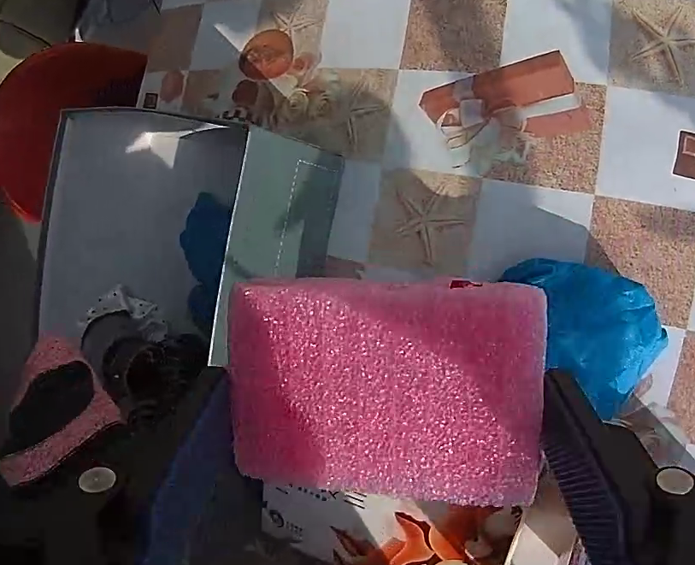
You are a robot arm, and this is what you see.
Check the photo: how much farther is the spot at pixel 210,297 than the spot at pixel 674,556?
(A) 443 millimetres
(B) 299 millimetres
B

Check the photo: how much farther is the spot at pixel 339,134 than the spot at pixel 67,379?
(A) 90 millimetres
(B) 174 millimetres
B

Check the photo: how much farther is the spot at pixel 257,537 than the spot at pixel 372,72?
(A) 60 millimetres
(B) 89 millimetres
A

How far from the camera would you say the spot at pixel 61,561 is?
(A) 120 millimetres
(B) 60 millimetres
B

